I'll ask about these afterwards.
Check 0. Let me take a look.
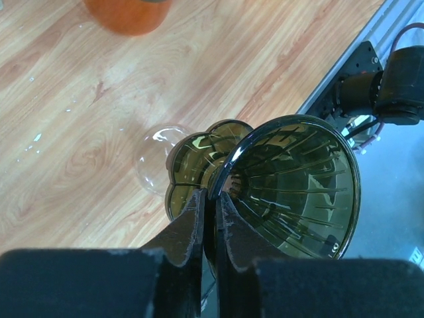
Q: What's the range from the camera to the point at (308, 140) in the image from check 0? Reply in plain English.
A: Roughly 16.7 centimetres from the viewpoint.
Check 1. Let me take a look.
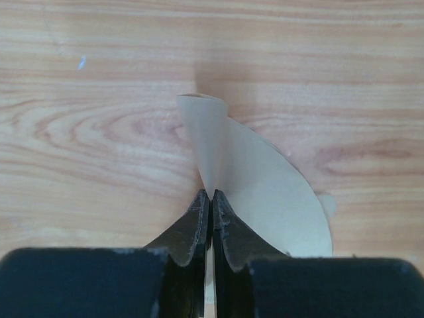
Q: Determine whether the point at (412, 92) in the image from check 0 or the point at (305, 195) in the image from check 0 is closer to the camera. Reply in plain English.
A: I'd say the point at (305, 195) in the image from check 0.
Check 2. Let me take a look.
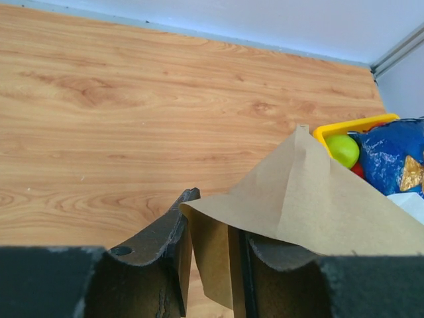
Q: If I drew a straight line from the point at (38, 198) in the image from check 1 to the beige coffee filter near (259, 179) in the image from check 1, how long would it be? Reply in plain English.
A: Roughly 13.2 centimetres.
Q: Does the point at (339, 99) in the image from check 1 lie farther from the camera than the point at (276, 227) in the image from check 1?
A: nope
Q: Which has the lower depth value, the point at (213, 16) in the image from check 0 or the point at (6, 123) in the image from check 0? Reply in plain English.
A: Closer: the point at (6, 123) in the image from check 0
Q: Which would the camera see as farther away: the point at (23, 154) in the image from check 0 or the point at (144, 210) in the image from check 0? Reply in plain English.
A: My answer is the point at (144, 210) in the image from check 0.
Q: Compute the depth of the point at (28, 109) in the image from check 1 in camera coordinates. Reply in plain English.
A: I'd say 15.4 centimetres.
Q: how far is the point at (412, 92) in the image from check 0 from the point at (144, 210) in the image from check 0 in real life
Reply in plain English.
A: They're about 33.8 centimetres apart.
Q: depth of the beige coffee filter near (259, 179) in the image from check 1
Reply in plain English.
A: It's roughly 16.1 centimetres from the lens.
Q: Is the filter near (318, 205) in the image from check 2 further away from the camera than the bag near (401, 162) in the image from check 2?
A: nope
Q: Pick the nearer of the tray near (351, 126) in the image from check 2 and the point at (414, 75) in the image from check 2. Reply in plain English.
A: That's the tray near (351, 126) in the image from check 2.
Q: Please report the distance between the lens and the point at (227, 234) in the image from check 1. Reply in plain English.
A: Looks like 8.7 centimetres.
